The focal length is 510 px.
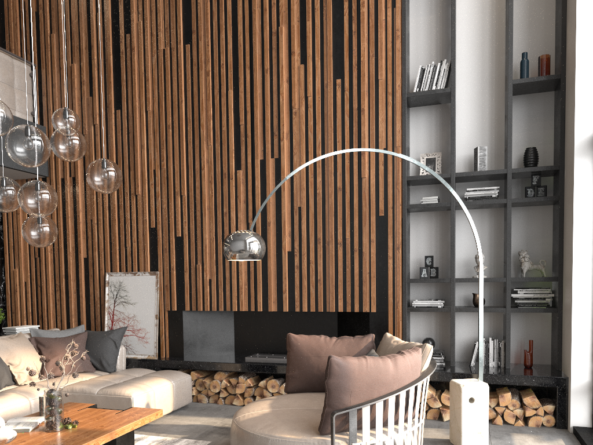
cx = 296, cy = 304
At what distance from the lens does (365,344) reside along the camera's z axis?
4.17 metres

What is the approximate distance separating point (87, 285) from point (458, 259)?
4335 mm

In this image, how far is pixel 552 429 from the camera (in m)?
4.46

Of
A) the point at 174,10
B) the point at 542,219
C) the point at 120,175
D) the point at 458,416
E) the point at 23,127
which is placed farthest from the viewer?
the point at 174,10

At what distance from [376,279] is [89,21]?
455 cm

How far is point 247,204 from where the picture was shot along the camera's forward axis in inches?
215

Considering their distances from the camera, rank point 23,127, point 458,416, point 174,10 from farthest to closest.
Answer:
1. point 174,10
2. point 458,416
3. point 23,127

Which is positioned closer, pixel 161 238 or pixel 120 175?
pixel 120 175

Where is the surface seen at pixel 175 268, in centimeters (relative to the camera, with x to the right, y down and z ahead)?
(-138, -42, 578)

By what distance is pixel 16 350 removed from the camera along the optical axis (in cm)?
491

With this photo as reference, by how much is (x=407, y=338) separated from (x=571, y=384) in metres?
1.53

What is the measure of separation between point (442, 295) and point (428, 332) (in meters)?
0.42

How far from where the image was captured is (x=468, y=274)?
525cm

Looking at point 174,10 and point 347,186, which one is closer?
point 347,186

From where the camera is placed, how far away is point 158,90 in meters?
5.71

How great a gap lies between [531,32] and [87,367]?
18.4 feet

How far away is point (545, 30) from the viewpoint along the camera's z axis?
4911 mm

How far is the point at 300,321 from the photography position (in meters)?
5.82

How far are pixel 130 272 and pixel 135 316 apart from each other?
0.53 m

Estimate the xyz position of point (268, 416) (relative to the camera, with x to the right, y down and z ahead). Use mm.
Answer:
(-193, 767, 3479)

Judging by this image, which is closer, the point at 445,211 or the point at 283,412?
the point at 283,412

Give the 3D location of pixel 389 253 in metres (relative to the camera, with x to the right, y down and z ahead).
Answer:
(0.92, -0.51, 5.00)

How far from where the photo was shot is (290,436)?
3140 millimetres
